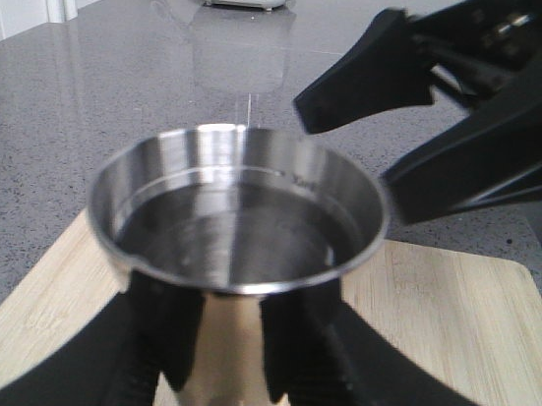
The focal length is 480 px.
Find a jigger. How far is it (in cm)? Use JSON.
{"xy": [230, 227], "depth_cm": 10.1}
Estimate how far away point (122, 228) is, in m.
0.088
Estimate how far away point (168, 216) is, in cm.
9.8
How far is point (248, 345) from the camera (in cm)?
6.7
